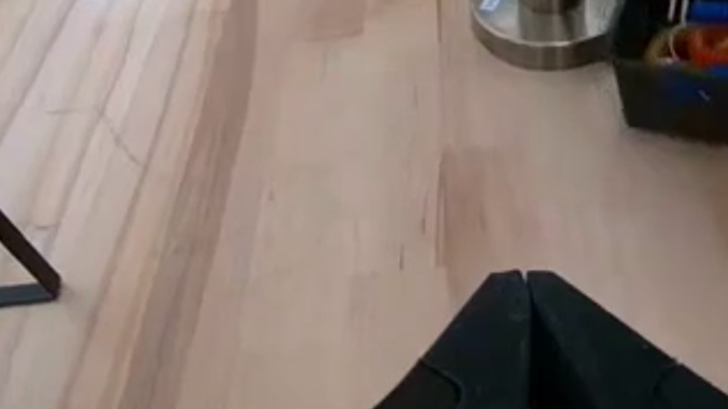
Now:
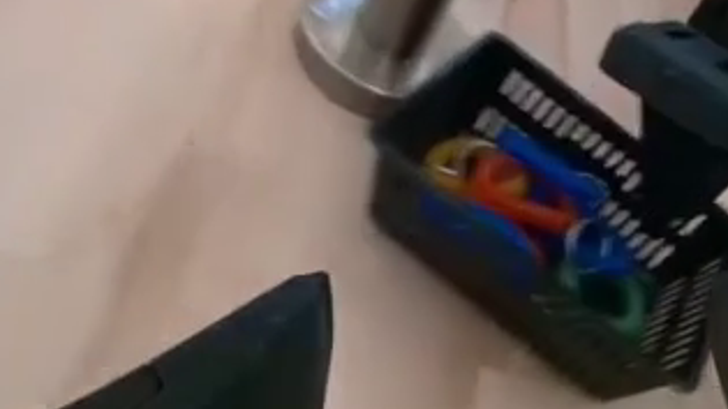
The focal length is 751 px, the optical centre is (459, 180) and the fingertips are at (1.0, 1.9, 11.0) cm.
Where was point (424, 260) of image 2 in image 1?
[687, 136]
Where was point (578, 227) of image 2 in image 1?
out of view
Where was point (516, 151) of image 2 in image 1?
[714, 17]
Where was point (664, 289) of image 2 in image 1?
out of view
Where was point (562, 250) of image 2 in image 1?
out of view
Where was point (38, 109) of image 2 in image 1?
[334, 176]
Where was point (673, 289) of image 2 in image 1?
out of view
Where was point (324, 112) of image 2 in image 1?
[530, 80]
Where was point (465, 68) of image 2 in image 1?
out of view
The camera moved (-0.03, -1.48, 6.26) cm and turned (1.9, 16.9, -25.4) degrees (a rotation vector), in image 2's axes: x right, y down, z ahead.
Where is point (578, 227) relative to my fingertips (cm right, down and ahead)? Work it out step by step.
Same point in image 1: out of view, so can't triangulate
Depth ~ 33.9 cm
Right of the camera = (x - centre x) * depth / focal length = (578 - 459) * 33.9 / 751 = 5.4 cm
Down from the camera = (y - centre y) * depth / focal length = (227 - 180) * 33.9 / 751 = 2.1 cm
Offset = (right, down, depth) - fingertips = (5.4, 2.1, 33.9) - (1.0, 1.9, 11.0) = (4.4, 0.2, 22.9) cm
Between the fingers? no
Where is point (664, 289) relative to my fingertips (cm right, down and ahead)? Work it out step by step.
Same point in image 1: out of view, so can't triangulate
Depth ~ 35.4 cm
Right of the camera = (x - centre x) * depth / focal length = (664 - 459) * 35.4 / 751 = 9.7 cm
Down from the camera = (y - centre y) * depth / focal length = (289 - 180) * 35.4 / 751 = 5.1 cm
Offset = (right, down, depth) - fingertips = (9.7, 5.1, 35.4) - (1.0, 1.9, 11.0) = (8.7, 3.2, 24.4) cm
Between the fingers? no
